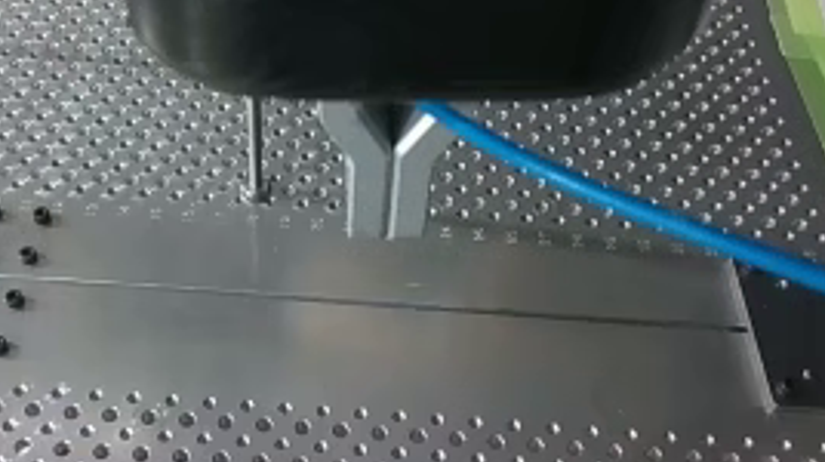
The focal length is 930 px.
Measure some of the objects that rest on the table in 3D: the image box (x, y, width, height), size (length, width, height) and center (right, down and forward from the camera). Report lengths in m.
metal rod: [246, 95, 22, 108], [0.025, 0.010, 0.058], [-0.094, -0.047, 0.564] m

